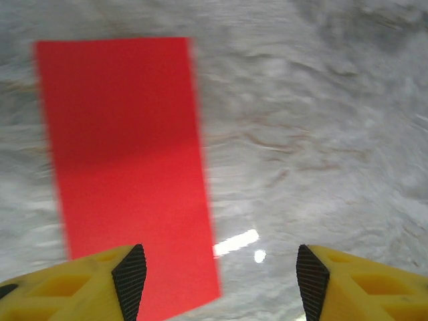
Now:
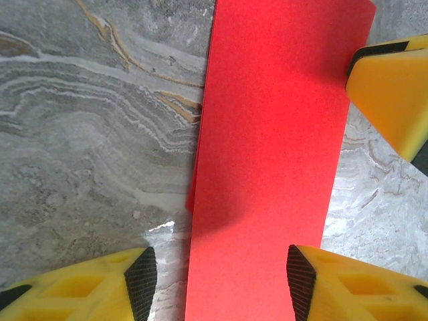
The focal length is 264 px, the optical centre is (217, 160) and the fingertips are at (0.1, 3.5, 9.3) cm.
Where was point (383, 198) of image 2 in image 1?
[300, 175]
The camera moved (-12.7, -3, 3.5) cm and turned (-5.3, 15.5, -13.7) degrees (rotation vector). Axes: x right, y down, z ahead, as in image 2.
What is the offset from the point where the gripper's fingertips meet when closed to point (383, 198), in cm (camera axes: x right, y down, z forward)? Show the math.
Match in image 1: (300, 175)
Lens distortion: small
Corrected for the turn = (300, 175) rotated by (5.3, -15.5, 13.7) degrees = (224, 161)
Parallax in x = 224 − 383 = -159 px
Pixels from centre = 224 − 217 = 7 px
Depth = (focal length × move right − pixels from centre × move ahead) / parallax = (264 × (-12.7) − 7 × 3.5) / (-159) = (-3352.8 − 24.5) / (-159) = -3377.3 / (-159) = 21.2 cm
Right of the camera ≈ 13.6 cm
Down from the camera ≈ 3.0 cm
Offset = (right, down, depth) − fingertips = (13.6, 3.0, 21.2) − (0.1, 3.5, 9.3) = (13.5, -0.5, 11.9) cm
Between the fingers? no
